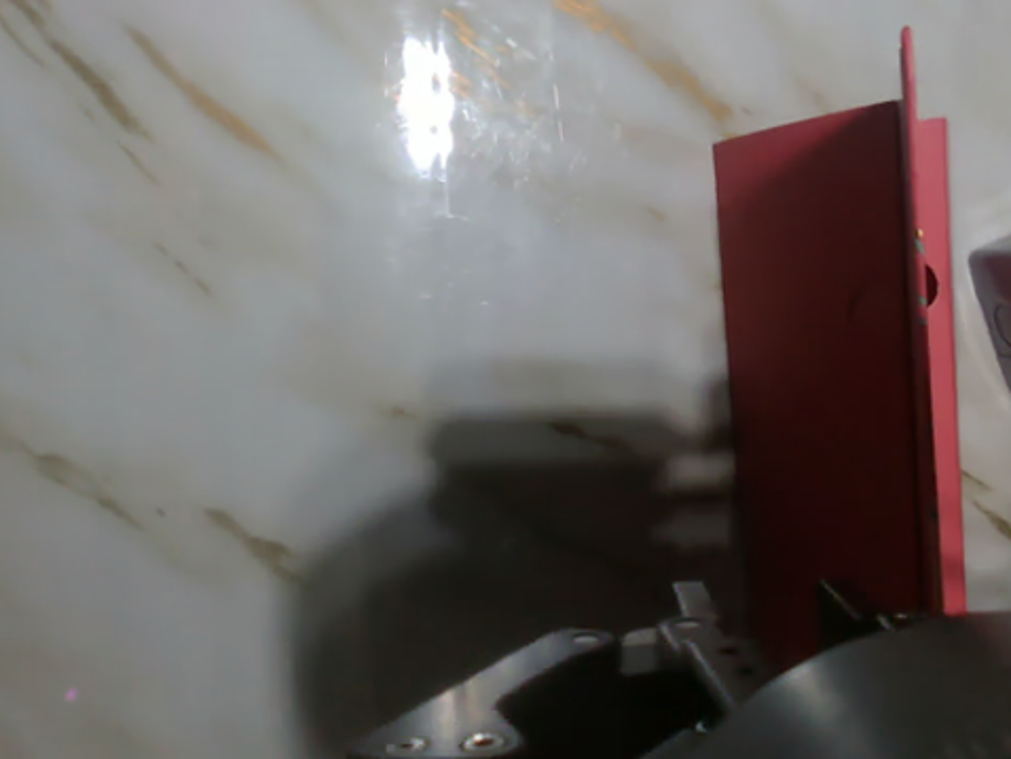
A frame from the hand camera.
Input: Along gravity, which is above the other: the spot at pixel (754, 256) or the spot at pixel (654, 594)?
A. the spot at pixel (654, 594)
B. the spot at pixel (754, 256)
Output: B. the spot at pixel (754, 256)
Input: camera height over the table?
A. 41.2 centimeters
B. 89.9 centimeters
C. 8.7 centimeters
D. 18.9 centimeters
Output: A. 41.2 centimeters
